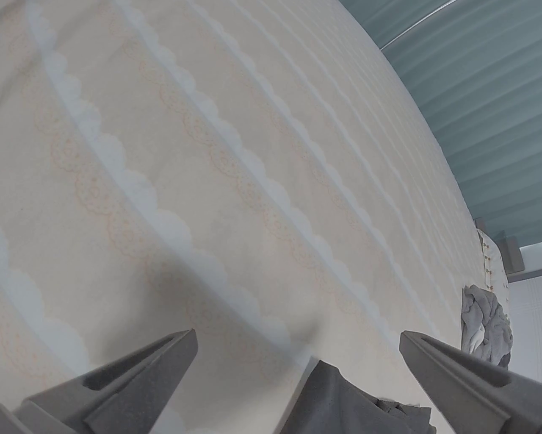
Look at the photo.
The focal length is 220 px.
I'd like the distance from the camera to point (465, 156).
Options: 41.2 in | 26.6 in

41.2 in

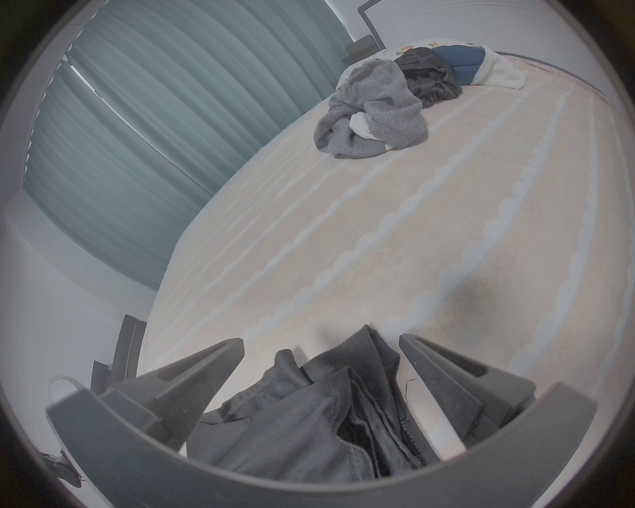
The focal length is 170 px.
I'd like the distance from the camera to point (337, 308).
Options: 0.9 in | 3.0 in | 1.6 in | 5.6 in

5.6 in

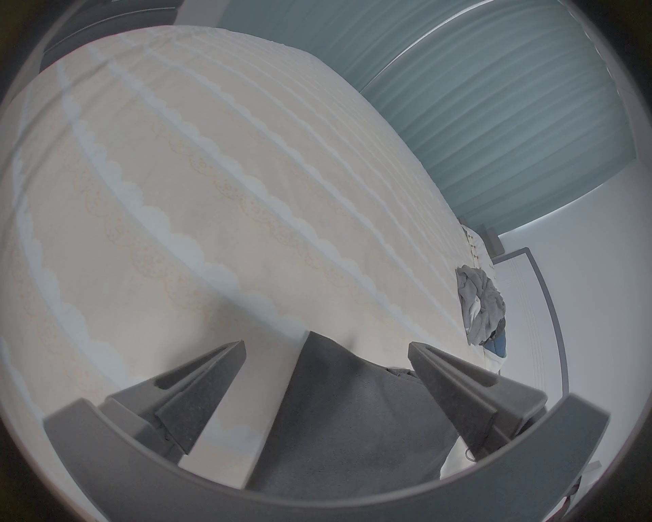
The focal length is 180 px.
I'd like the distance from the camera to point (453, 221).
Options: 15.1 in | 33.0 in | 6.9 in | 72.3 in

33.0 in

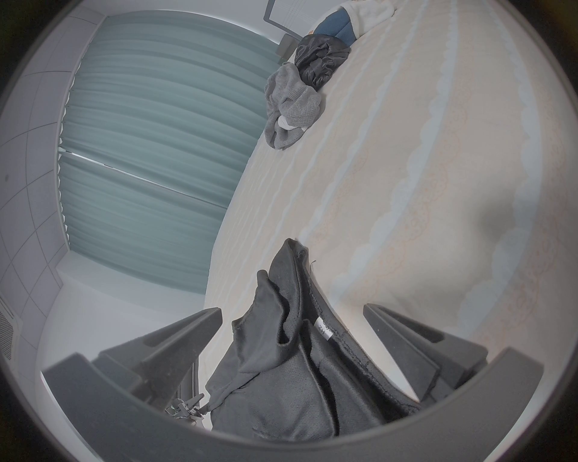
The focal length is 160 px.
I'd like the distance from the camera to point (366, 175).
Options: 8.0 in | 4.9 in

4.9 in

